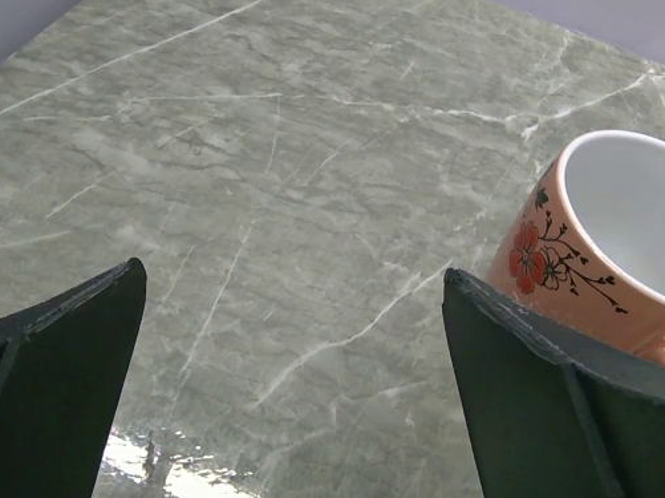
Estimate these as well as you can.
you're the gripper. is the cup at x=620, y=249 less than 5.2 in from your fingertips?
No.
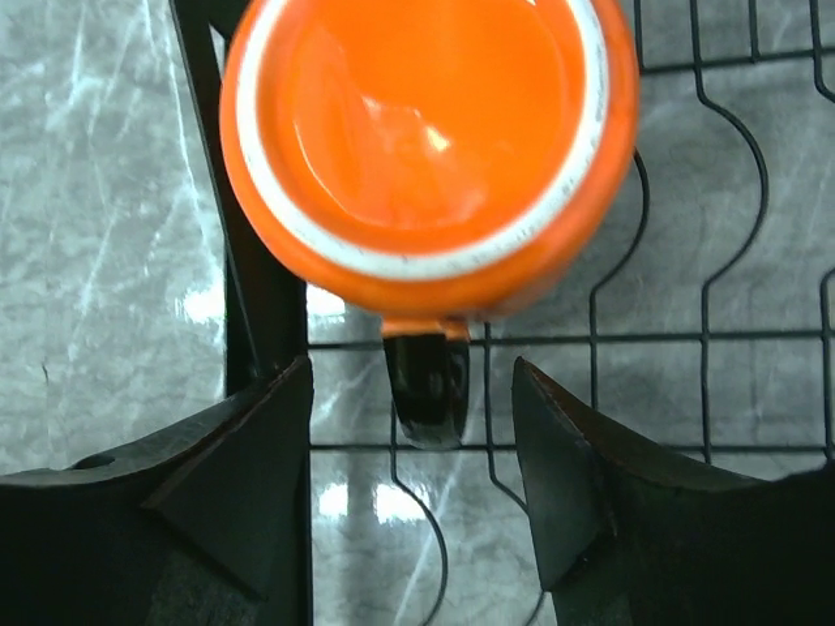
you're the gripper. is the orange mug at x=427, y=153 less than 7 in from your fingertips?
Yes.
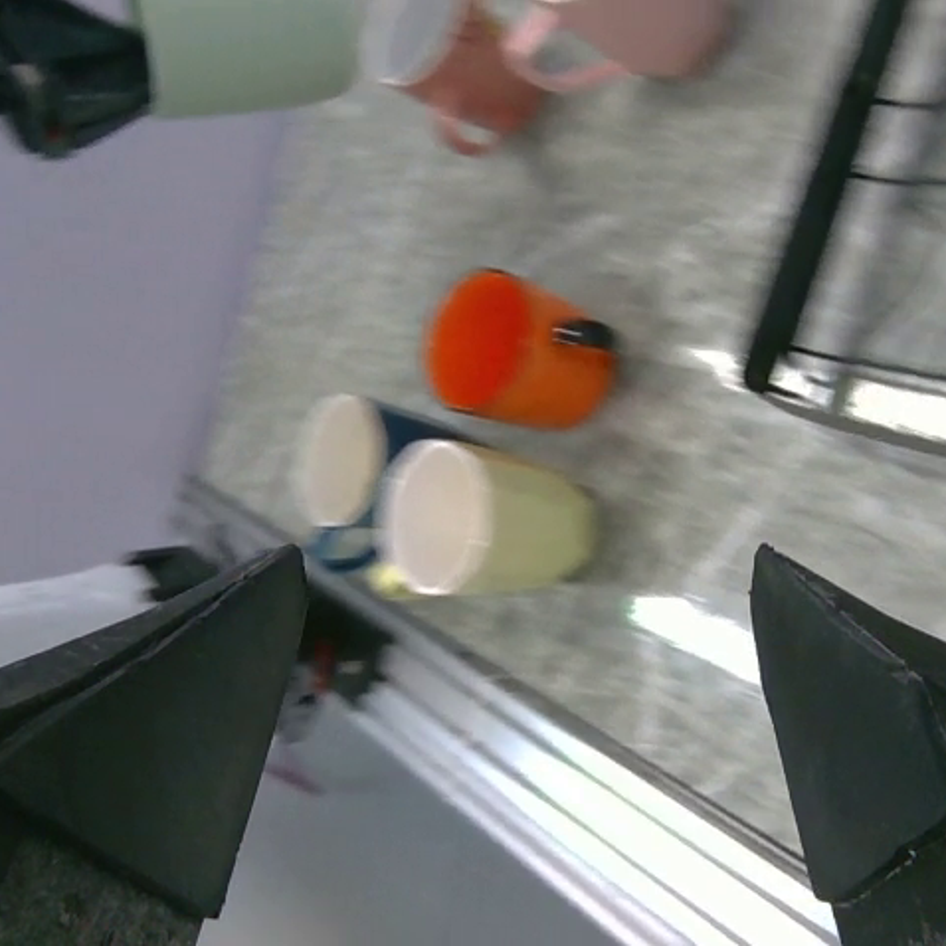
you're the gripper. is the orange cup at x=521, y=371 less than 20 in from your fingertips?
Yes.
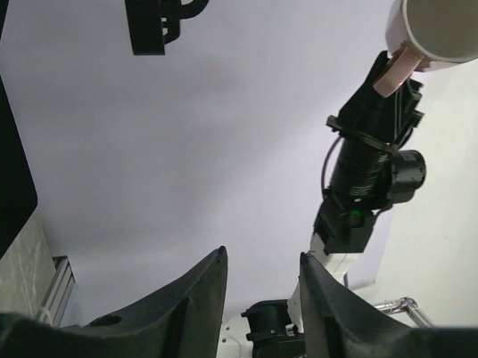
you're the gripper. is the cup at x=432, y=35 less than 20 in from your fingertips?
Yes.
